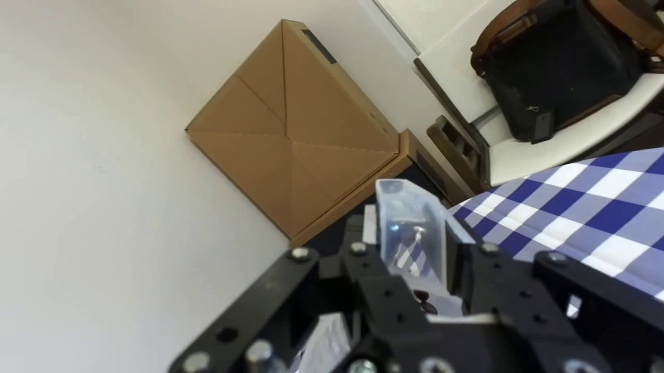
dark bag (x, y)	(565, 67)
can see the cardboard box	Yes
